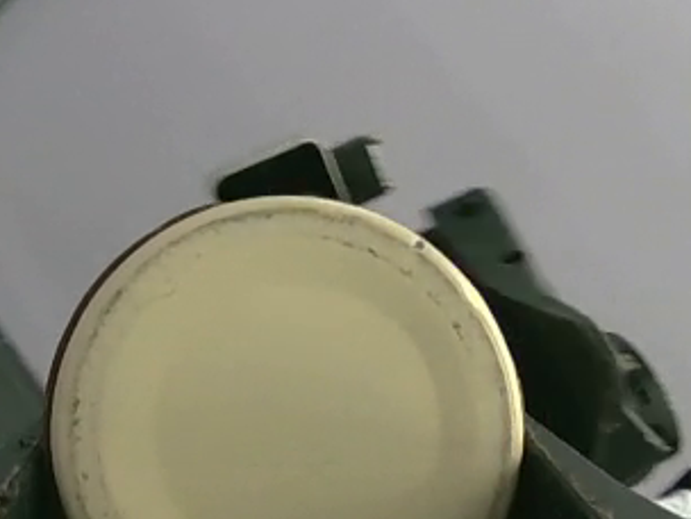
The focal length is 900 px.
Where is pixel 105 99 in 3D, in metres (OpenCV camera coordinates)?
(-0.247, -0.164, 0.920)

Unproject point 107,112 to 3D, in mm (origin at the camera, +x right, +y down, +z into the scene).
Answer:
(-244, -150, 919)

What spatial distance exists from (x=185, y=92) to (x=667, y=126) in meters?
0.458

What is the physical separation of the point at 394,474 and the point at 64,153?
2.862 feet

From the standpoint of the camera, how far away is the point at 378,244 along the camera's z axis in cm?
12.3

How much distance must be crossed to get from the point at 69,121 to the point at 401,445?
87.6 cm

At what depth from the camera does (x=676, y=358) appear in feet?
2.648

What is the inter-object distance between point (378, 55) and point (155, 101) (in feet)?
0.753

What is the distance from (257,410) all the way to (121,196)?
32.60 inches

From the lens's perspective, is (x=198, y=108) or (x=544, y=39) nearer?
(x=544, y=39)

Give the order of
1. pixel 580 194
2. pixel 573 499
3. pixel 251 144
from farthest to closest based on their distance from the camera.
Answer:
pixel 251 144, pixel 580 194, pixel 573 499

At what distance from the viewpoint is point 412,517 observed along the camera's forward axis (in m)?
0.118

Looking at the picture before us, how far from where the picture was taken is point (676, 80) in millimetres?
815

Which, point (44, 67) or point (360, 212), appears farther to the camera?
point (44, 67)

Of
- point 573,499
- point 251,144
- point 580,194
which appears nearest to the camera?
point 573,499

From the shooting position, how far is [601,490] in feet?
0.358

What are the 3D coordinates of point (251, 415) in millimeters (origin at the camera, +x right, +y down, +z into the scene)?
(-13, 21, 119)

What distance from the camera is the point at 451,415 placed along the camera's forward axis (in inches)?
4.75

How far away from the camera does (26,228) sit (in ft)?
3.056

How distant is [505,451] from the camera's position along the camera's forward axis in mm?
121

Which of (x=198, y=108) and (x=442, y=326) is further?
(x=198, y=108)

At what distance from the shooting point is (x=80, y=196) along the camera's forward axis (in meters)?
0.921

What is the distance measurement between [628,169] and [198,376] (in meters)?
0.759
